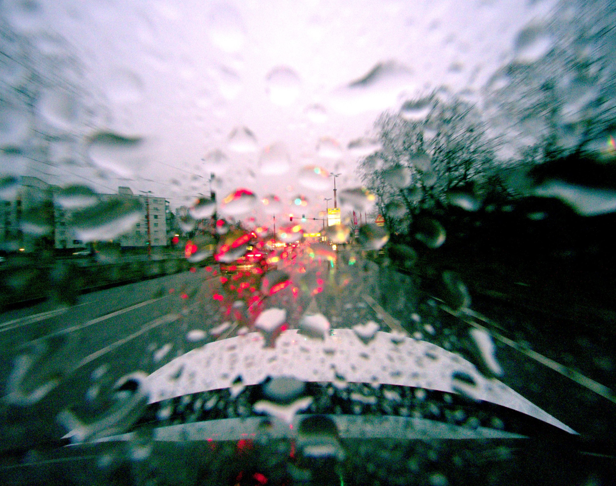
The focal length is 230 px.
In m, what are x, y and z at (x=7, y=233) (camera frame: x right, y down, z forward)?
(-84.76, -2.17, 64.17)

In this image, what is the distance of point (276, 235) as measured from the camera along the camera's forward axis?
236 ft

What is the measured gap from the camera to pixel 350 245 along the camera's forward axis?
37870mm

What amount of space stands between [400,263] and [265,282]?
887 cm

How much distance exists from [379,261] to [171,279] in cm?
1273

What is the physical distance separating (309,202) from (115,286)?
3115 cm

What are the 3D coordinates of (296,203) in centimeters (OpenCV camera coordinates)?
(-265, -616, 3812)

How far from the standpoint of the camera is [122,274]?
1082cm

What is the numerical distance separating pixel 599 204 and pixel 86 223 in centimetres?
10504

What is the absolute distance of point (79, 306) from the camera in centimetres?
590

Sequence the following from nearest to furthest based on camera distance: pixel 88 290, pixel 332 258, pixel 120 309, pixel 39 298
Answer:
1. pixel 120 309
2. pixel 39 298
3. pixel 88 290
4. pixel 332 258

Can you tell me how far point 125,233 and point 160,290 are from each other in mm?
86807

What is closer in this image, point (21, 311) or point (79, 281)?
point (21, 311)

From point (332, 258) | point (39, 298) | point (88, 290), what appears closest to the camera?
point (39, 298)

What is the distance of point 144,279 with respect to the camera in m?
10.0

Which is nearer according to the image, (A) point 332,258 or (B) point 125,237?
(A) point 332,258

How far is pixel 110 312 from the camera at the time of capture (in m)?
5.49

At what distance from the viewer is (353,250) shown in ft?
124

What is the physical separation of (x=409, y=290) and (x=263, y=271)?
5199 millimetres

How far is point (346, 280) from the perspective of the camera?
37.6 metres

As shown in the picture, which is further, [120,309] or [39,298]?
[39,298]

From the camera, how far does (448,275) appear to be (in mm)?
9024

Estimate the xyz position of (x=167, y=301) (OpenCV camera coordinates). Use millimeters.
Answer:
(-3801, 1557, 6046)
